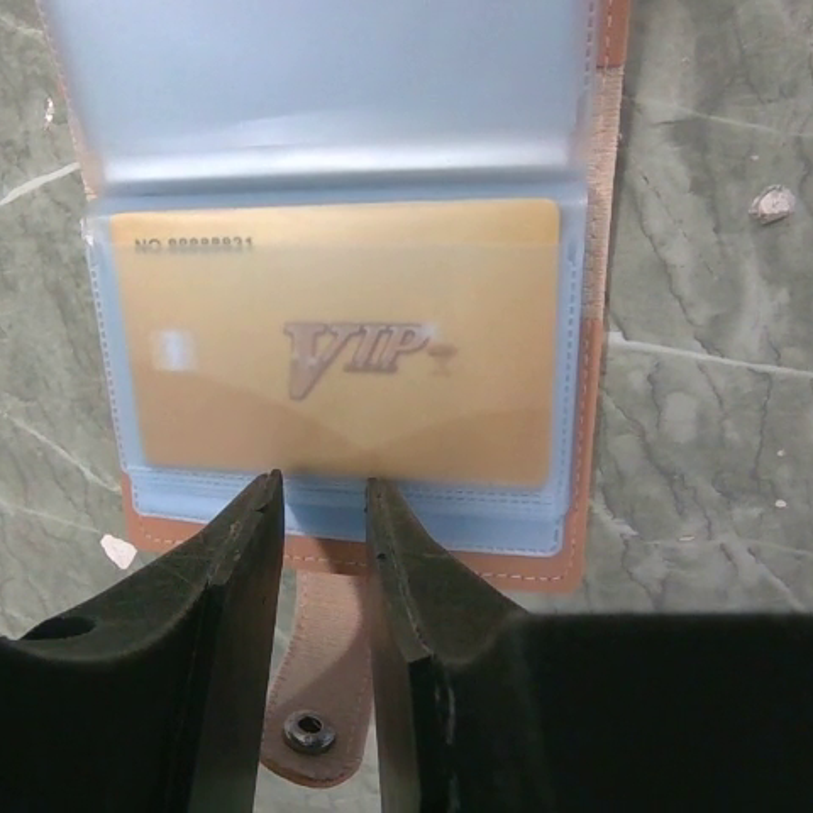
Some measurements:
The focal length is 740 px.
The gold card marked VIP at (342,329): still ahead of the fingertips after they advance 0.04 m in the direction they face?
Nope

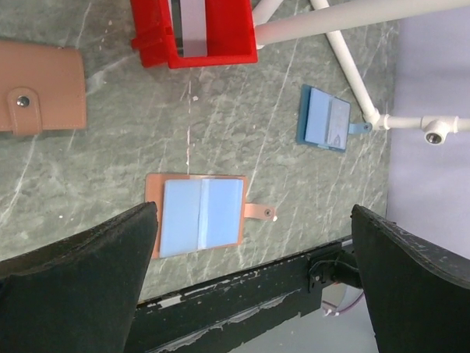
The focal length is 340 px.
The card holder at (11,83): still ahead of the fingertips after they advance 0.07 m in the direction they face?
Yep

